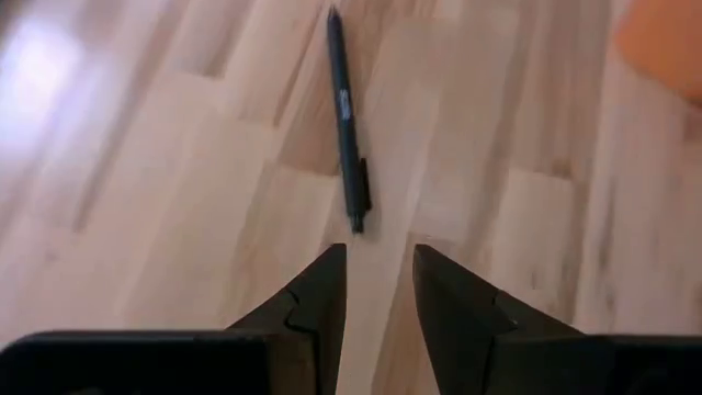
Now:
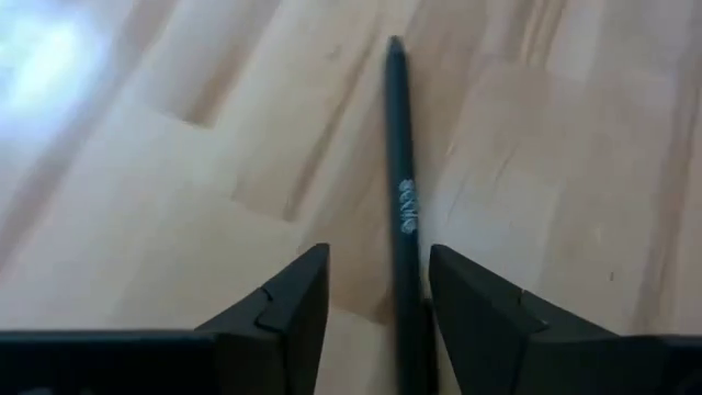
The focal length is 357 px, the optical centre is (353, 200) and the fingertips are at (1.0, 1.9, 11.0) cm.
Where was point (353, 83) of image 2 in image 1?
[309, 40]
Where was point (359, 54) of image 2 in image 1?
[311, 21]
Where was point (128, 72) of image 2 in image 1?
[164, 50]
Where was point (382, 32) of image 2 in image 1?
[325, 5]
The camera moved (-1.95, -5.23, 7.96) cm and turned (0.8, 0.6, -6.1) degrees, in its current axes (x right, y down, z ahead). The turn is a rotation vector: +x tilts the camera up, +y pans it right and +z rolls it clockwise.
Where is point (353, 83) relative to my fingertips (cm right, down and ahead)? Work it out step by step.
Match in image 1: (309, 40)
Lens distortion: small
Without the rotation = (309, 40) rotated by (-0.8, -0.6, 6.1) degrees = (322, 42)
Disparity in y = 42 − 83 = -41 px
Pixels from centre = 42 − 200 = -158 px
Depth = (focal length × move down − pixels from centre × move ahead) ÷ disparity = (357 × (-5.23) − (-158) × 7.96) ÷ (-41) = (-1867.11 − (-1257.68)) ÷ (-41) = -609.43 ÷ (-41) = 14.9 cm
Right of the camera = (x − centre x) × depth ÷ focal length = (353 − 353) × 14.9 ÷ 357 = 0.0 cm
Down from the camera = (y − centre y) × depth ÷ focal length = (83 − 200) × 14.9 ÷ 357 = -4.9 cm
Offset = (right, down, depth) − fingertips = (0.0, -4.9, 14.9) − (1.0, 1.9, 11.0) = (-1.0, -6.8, 3.9) cm
Is that point where the fingertips would close? no
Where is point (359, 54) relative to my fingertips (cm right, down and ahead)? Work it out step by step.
Match in image 1: (311, 21)
Lens distortion: small
Without the rotation = (311, 21) rotated by (-0.8, -0.6, 6.1) degrees = (326, 23)
Disparity in x = 326 − 359 = -33 px
Pixels from centre = 326 − 353 = -27 px
Depth = (focal length × move right − pixels from centre × move ahead) ÷ disparity = (357 × (-1.95) − (-27) × 7.96) ÷ (-33) = (-696.15 − (-214.92)) ÷ (-33) = -481.23 ÷ (-33) = 14.6 cm
Right of the camera = (x − centre x) × depth ÷ focal length = (359 − 353) × 14.6 ÷ 357 = 0.2 cm
Down from the camera = (y − centre y) × depth ÷ focal length = (54 − 200) × 14.6 ÷ 357 = -6.0 cm
Offset = (right, down, depth) − fingertips = (0.2, -6.0, 14.6) − (1.0, 1.9, 11.0) = (-0.8, -7.9, 3.6) cm
Is that point where the fingertips would close? no
